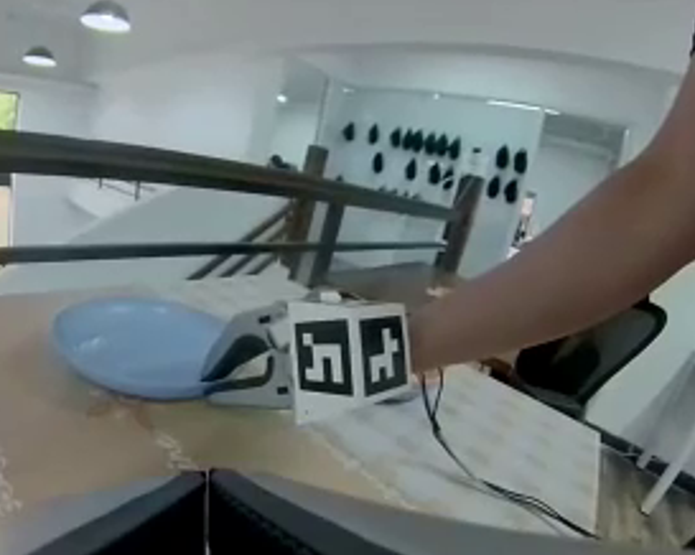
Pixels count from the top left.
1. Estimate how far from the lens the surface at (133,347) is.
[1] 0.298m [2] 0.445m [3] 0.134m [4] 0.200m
2
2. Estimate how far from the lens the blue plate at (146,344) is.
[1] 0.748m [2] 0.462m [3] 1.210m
2
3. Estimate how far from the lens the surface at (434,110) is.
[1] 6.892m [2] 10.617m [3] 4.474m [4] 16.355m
3
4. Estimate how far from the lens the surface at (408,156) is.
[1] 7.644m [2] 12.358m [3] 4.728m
3
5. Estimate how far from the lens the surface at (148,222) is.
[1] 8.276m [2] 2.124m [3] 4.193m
2
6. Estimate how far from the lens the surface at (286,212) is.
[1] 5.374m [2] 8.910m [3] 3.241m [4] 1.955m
3
